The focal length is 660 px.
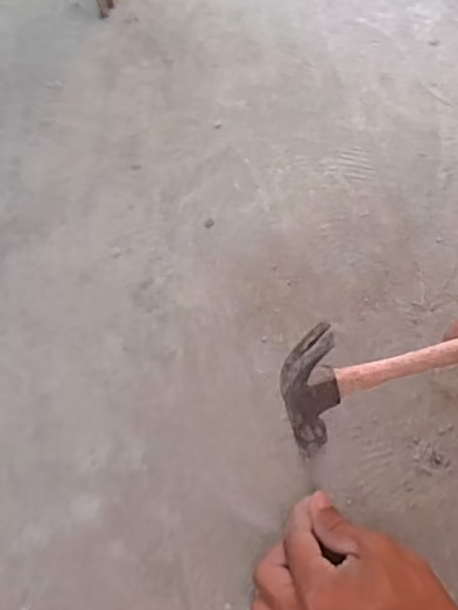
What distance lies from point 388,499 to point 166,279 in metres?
0.255

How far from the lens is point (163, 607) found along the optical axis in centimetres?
48.3

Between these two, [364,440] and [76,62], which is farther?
[76,62]

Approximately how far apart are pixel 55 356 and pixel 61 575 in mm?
165

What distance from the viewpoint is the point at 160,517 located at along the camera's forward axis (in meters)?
0.500

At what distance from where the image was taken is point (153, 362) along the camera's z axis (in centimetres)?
54.4

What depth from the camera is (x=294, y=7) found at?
656 mm

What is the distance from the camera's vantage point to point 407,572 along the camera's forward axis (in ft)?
1.342

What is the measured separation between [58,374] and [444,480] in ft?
1.031

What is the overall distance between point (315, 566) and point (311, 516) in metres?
0.047

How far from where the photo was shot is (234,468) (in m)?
0.506

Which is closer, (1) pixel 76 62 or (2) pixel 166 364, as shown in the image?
(2) pixel 166 364

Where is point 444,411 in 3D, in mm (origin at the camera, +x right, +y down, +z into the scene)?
(169, 83, 499)

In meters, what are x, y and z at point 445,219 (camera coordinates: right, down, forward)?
(0.191, -0.075, 0.554)

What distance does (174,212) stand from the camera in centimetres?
58.9

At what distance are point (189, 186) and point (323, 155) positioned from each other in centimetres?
12.4

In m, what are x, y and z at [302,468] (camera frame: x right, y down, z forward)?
(0.057, 0.122, 0.494)

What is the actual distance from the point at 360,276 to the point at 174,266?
160mm

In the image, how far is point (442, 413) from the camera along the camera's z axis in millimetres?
499

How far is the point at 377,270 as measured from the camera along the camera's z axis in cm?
54.6
